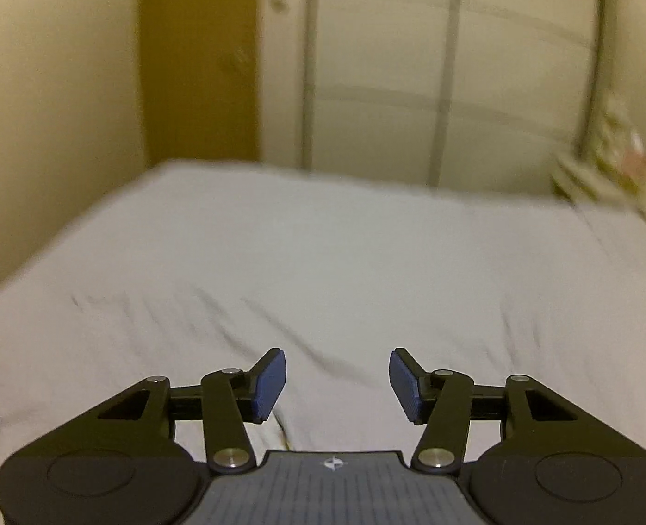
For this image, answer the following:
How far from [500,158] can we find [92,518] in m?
2.12

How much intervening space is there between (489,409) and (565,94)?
2.15 metres

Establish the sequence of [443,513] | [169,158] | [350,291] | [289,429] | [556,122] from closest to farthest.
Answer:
[443,513], [289,429], [350,291], [556,122], [169,158]

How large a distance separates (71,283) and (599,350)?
1042mm

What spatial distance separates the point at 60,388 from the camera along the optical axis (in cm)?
41.0

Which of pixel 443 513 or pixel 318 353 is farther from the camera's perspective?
pixel 318 353

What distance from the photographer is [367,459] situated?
5.6 cm

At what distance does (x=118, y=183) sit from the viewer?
228.6 centimetres

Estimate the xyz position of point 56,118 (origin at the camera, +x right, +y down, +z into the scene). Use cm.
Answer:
(-169.0, -91.4, 153.7)

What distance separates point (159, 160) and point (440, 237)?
2.54 m

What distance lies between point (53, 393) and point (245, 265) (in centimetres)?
44.0

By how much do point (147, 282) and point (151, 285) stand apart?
0.01 metres

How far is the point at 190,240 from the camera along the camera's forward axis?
73.1 centimetres

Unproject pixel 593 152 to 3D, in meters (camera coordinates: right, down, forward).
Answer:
(1.451, -0.609, 1.357)

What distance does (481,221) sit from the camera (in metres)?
0.83

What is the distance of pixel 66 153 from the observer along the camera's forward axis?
1708 millimetres

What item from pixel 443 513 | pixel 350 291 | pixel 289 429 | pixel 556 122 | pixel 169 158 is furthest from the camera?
pixel 169 158

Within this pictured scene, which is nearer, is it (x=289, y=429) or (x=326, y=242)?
(x=289, y=429)

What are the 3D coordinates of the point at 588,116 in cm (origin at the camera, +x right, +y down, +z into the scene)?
(150.9, -85.1, 139.3)

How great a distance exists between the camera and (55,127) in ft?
5.09

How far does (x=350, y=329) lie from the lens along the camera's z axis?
554 mm

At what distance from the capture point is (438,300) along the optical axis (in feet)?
1.99

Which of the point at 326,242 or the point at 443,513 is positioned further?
the point at 326,242
